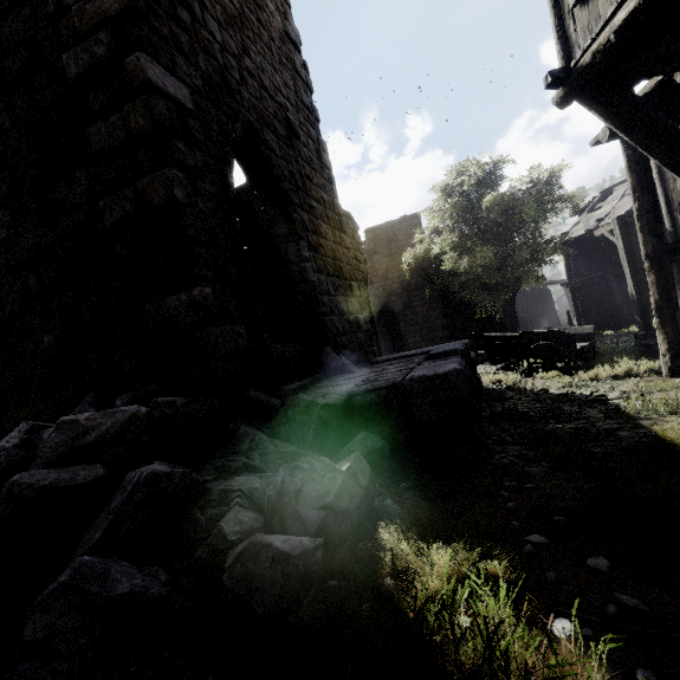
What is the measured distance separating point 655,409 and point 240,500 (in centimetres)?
553

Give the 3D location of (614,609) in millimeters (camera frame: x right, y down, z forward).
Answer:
(1018, 999, 1380)

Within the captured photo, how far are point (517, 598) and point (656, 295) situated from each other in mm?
8451

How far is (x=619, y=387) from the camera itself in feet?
22.2

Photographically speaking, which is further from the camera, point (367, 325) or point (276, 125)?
point (367, 325)

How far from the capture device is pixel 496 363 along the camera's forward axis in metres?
12.0

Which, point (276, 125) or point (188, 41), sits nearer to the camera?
point (188, 41)

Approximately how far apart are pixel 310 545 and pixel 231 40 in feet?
24.0

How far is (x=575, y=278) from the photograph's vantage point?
2493 cm

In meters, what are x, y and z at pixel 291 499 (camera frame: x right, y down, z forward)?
(-0.29, 0.95, 2.28)

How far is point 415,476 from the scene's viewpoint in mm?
3287

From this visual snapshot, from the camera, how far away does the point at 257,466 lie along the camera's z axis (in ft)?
9.98

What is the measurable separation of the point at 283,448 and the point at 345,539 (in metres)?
1.19

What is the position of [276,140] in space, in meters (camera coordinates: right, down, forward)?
(-1.14, -3.59, 6.78)

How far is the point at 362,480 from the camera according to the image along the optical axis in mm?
2658

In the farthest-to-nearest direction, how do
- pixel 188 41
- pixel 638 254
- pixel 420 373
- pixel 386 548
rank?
pixel 638 254 > pixel 188 41 > pixel 420 373 > pixel 386 548

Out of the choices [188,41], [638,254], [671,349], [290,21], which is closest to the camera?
[188,41]

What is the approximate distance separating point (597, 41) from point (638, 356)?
30.2 feet

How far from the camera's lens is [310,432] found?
11.7 ft

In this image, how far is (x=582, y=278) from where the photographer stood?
2438 cm

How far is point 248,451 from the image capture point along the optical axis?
3.31 meters

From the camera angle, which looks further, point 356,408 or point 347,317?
point 347,317

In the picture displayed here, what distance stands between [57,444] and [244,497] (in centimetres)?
116
